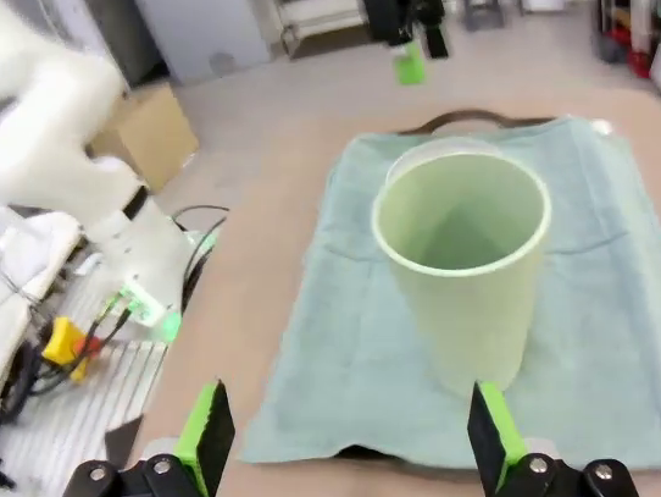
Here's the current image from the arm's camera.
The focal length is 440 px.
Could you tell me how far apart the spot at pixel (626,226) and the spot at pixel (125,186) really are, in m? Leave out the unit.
0.595
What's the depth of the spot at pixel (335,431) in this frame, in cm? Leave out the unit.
30.1
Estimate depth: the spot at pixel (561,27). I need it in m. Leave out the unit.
2.680
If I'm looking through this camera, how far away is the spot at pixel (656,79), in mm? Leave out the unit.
1769
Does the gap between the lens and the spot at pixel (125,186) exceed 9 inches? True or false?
True
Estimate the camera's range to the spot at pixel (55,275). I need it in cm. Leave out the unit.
81.3
